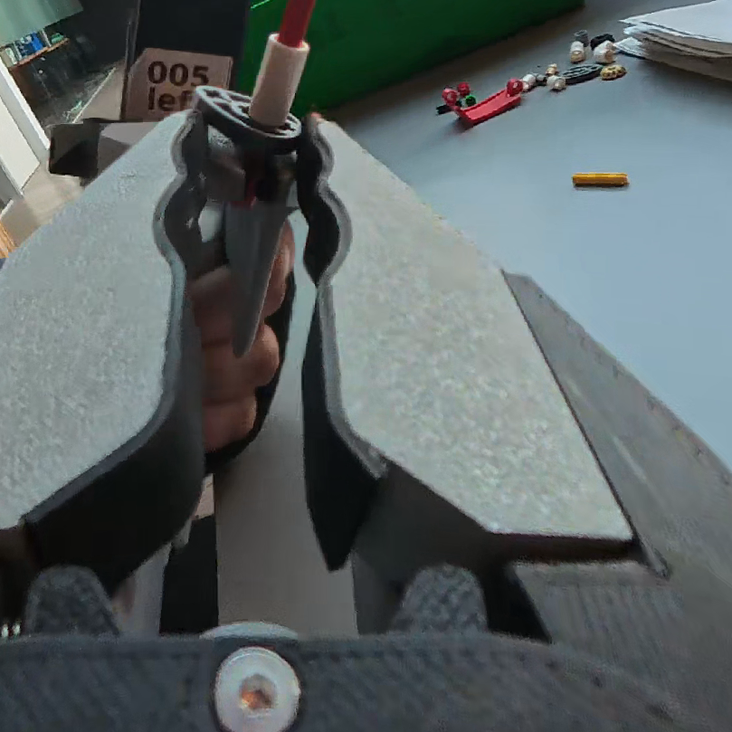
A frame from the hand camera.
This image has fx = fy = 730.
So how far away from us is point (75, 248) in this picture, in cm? Depth: 9.2 cm.
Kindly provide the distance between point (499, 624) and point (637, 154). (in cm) ~30.6 cm
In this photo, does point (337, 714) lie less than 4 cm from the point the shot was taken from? No.
